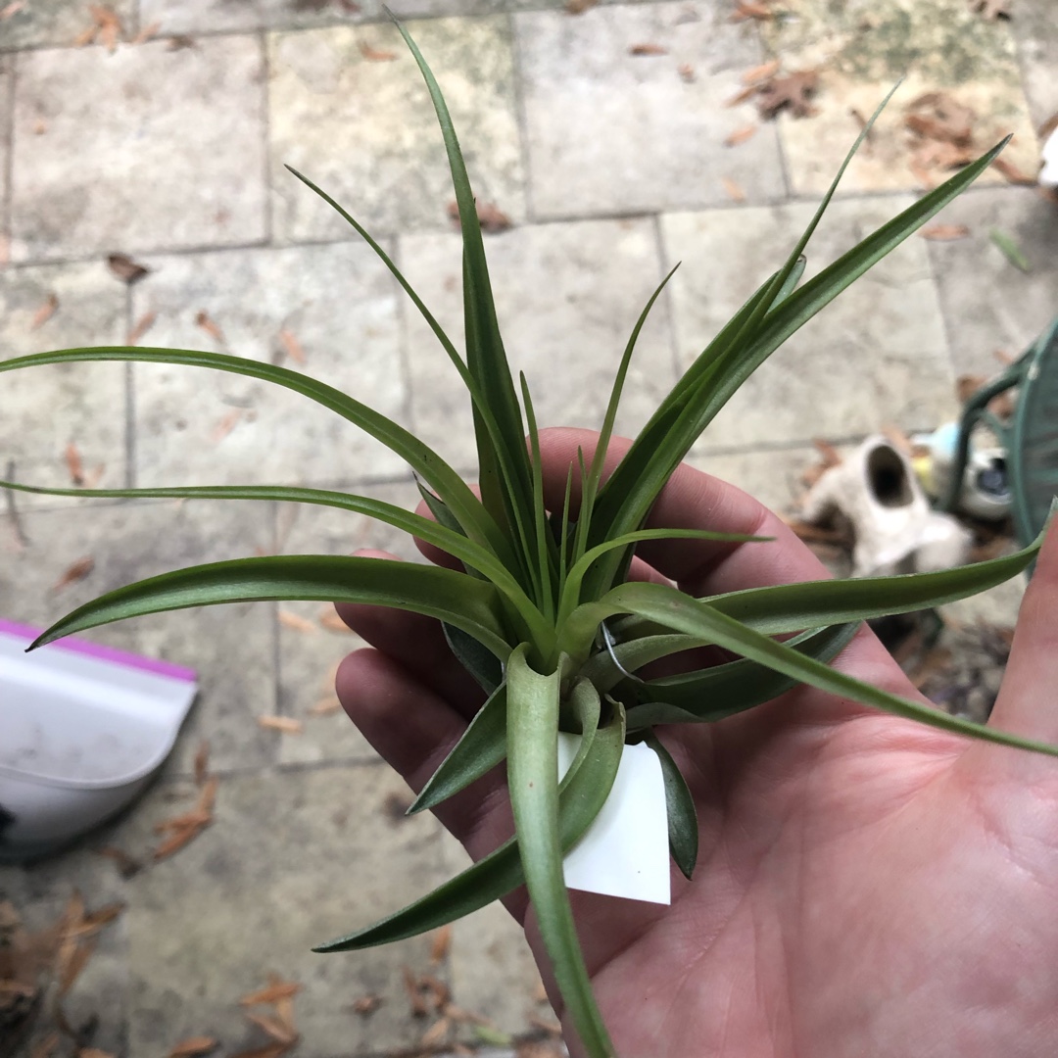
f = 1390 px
The estimated width of the dry brown leaf at (789, 94) is 0.05 metres.
For the stone paver at (835, 346), the width is 0.32 metres.
At full length, the dry brown leaf at (789, 94) measures close to 0.07 metres.
The distance from the dry brown leaf at (789, 94) to the stone paver at (835, 346) is 0.32 metres.
